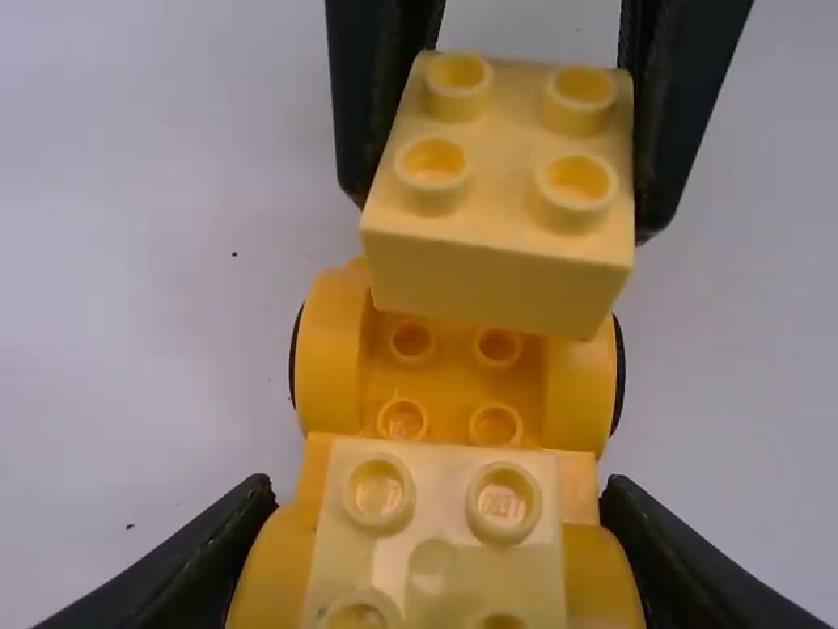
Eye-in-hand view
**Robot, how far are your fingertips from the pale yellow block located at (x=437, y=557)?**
3.0 centimetres.

